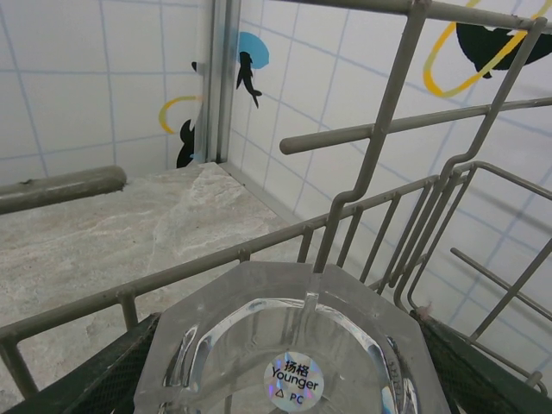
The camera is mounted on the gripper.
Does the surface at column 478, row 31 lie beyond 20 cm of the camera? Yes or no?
Yes.
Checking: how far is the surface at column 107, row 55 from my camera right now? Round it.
41 cm.
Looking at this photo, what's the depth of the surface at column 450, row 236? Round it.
30 cm.
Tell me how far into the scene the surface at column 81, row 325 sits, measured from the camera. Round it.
26 cm.
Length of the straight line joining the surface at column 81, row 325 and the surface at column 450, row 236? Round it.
32 cm.
